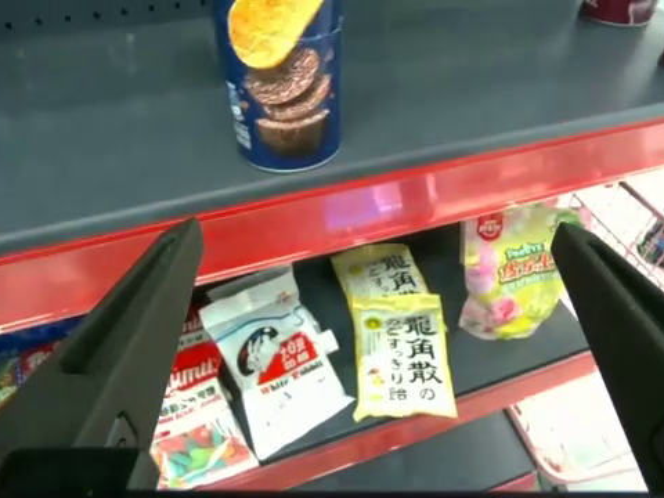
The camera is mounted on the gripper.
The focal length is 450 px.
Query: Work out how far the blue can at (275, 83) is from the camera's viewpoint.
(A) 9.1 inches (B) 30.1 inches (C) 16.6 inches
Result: (A)
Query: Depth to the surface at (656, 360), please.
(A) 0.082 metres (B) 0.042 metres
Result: (A)
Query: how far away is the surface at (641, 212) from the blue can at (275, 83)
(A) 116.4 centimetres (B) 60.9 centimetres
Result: (B)
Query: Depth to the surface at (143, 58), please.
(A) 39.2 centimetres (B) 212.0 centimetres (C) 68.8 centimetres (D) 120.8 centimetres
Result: (A)
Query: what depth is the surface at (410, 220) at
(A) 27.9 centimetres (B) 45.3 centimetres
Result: (A)
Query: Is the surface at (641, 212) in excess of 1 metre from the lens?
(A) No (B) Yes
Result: (A)
